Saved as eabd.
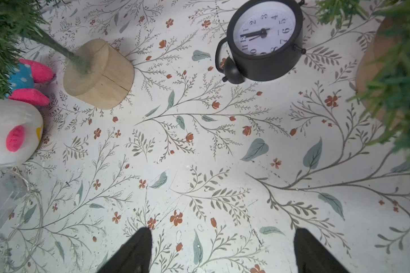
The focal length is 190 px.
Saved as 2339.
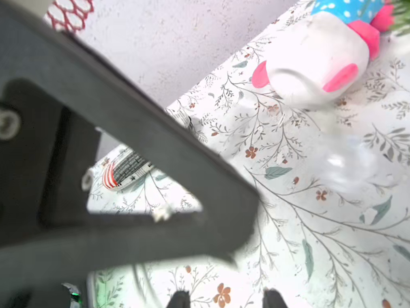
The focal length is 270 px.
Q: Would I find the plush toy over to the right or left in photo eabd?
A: left
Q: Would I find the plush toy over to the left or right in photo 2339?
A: right
